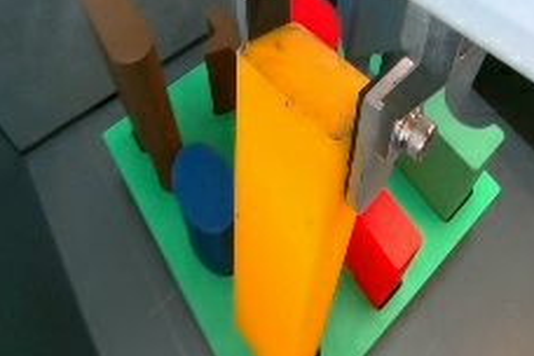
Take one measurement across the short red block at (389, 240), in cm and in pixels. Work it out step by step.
Physical size ≈ 5.1 cm
Edge pixels: (356, 277), (409, 218)
Size in pixels = √((409 - 356)² + (277 - 218)²) = 79 px
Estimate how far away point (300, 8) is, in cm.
21.1
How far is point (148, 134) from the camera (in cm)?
23.5
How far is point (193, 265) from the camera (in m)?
0.261
